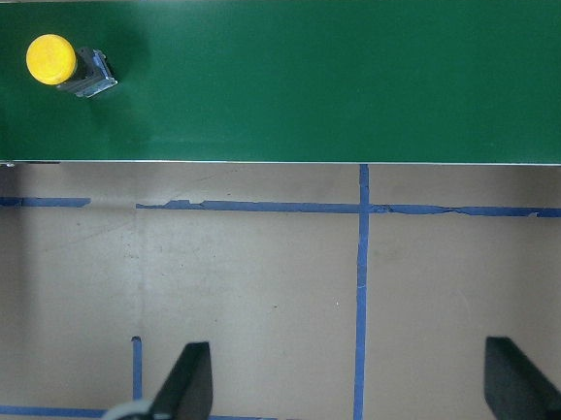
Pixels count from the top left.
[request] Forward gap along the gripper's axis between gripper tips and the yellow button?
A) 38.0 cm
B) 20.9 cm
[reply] B)
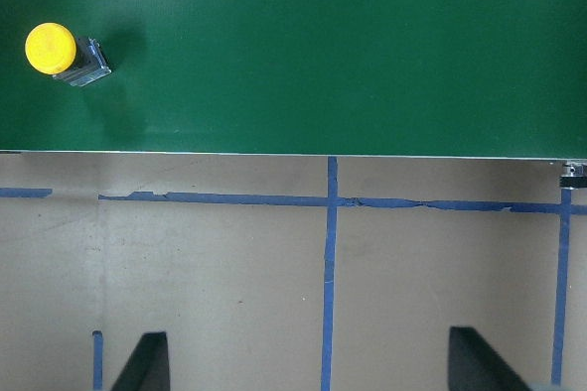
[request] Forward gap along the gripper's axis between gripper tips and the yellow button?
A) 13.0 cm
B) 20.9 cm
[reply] B)
